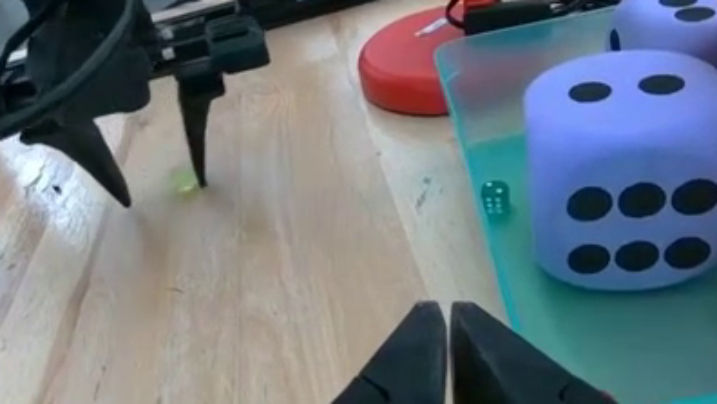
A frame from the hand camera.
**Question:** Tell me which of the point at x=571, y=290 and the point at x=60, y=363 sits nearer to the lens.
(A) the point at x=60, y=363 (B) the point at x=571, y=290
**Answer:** (B) the point at x=571, y=290

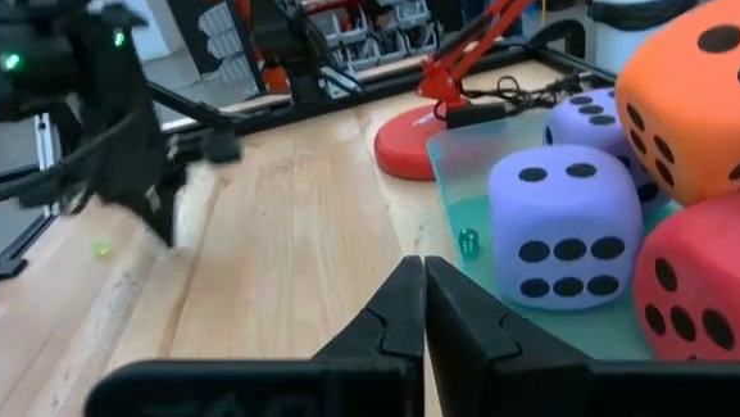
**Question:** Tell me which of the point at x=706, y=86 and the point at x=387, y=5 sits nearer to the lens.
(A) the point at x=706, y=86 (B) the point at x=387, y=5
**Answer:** (A) the point at x=706, y=86

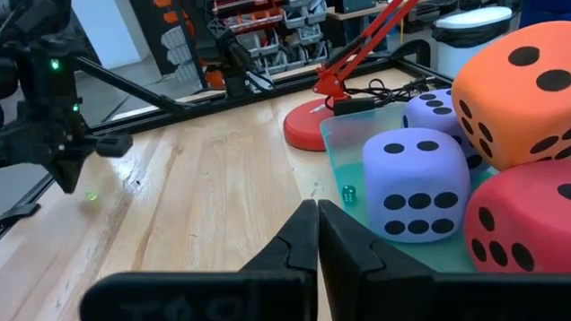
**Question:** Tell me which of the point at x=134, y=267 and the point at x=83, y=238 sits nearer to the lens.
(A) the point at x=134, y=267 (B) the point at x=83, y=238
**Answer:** (A) the point at x=134, y=267

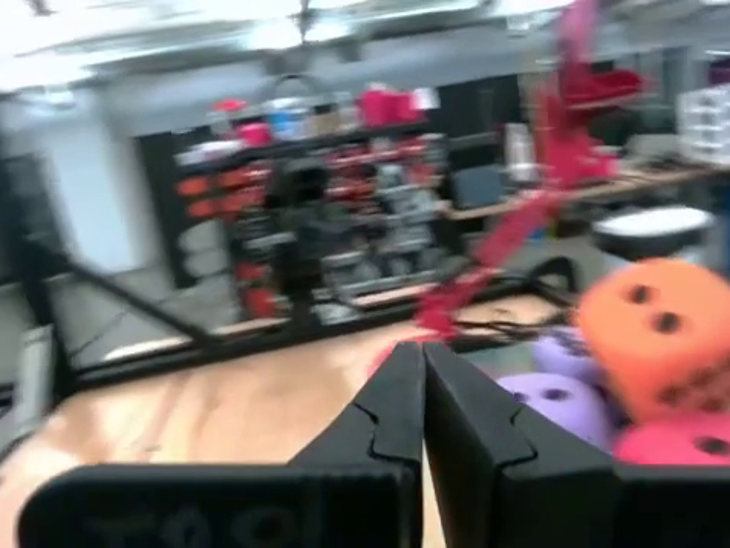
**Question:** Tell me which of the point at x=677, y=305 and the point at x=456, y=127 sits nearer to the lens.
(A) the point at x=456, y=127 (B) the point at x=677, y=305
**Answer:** (B) the point at x=677, y=305

